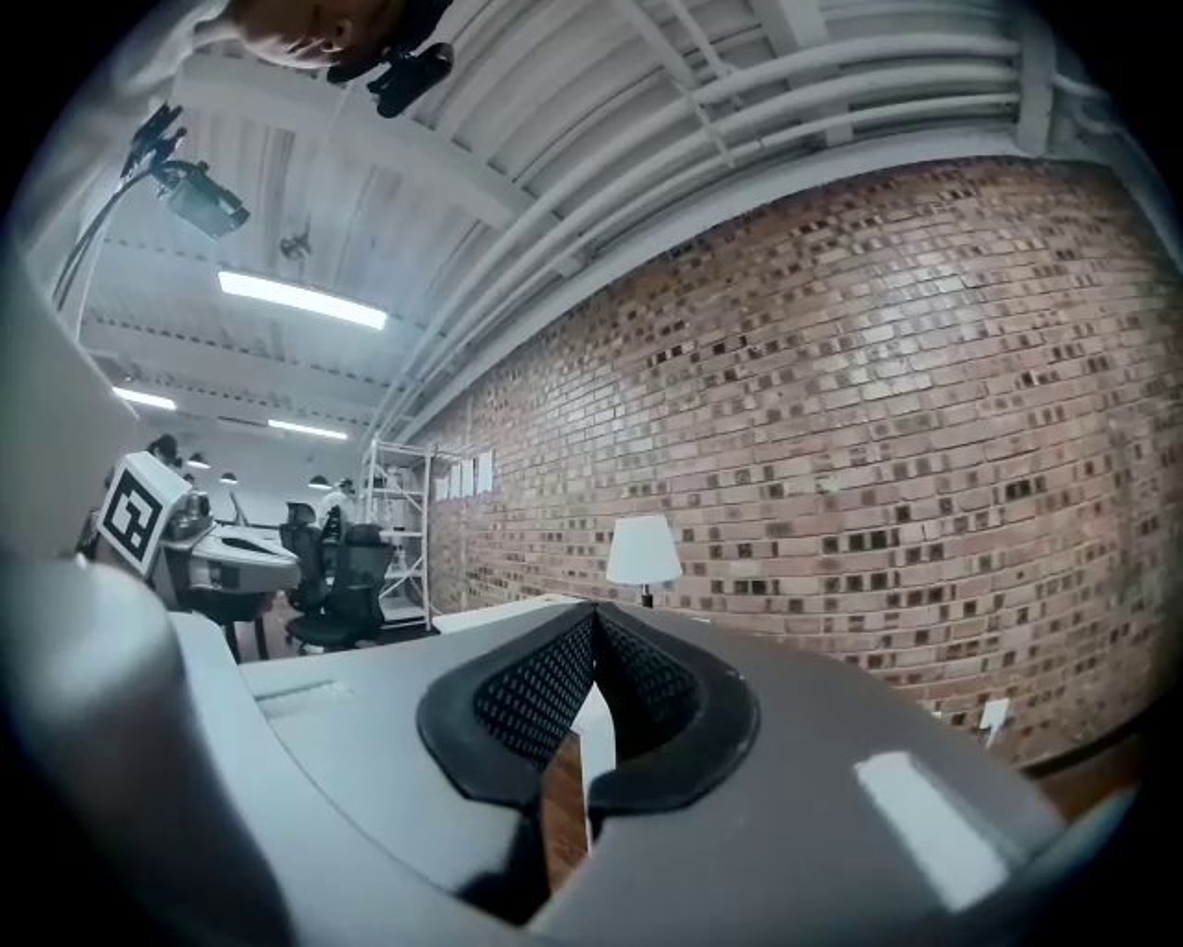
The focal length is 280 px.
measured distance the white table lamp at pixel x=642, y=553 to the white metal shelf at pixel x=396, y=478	307.9 cm.
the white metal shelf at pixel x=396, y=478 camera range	272.3 cm.
